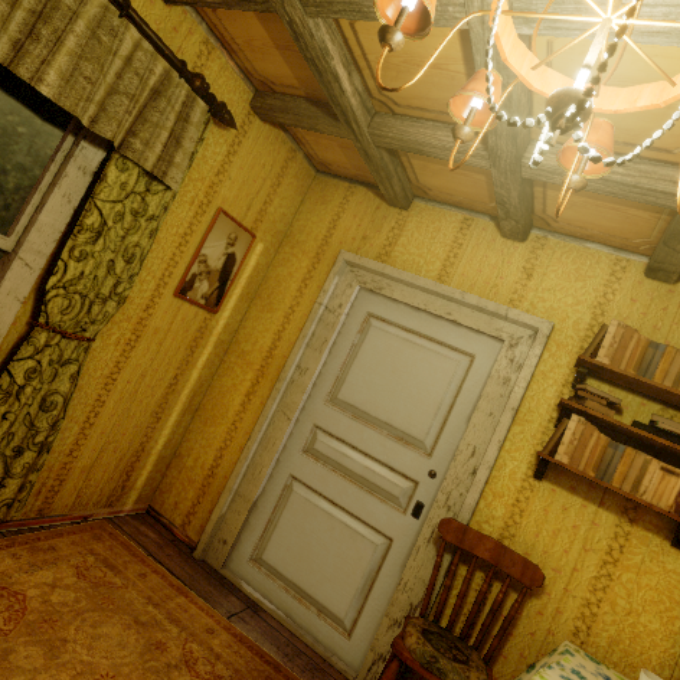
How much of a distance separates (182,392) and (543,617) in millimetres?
2608

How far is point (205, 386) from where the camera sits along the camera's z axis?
11.6 ft

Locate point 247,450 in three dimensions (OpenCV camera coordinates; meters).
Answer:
(-0.64, 0.76, 3.25)

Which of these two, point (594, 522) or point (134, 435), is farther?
point (134, 435)

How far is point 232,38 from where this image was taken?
2.44 m

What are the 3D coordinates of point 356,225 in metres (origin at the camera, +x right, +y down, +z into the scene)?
(0.13, -0.86, 3.40)

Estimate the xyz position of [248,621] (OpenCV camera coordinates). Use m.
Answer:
(-0.53, 1.66, 2.81)

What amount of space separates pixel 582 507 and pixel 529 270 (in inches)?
54.8

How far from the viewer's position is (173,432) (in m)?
3.45

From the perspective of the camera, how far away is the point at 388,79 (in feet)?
7.10

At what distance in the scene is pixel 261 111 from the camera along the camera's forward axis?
9.39 ft

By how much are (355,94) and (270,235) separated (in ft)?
4.69

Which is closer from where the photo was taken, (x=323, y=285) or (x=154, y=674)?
(x=154, y=674)

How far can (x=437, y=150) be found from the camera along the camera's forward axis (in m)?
2.34

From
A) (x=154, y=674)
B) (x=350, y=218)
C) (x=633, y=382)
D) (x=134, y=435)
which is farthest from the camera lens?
(x=350, y=218)

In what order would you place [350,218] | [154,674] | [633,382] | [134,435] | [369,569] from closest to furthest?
[154,674], [633,382], [369,569], [134,435], [350,218]

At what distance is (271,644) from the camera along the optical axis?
106 inches

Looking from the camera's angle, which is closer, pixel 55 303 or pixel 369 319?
pixel 55 303

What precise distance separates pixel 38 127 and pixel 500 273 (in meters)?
2.57

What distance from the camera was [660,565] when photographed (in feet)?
7.41

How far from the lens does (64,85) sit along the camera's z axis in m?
1.87

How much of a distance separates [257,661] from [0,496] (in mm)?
1553

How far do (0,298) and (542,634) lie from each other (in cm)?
310
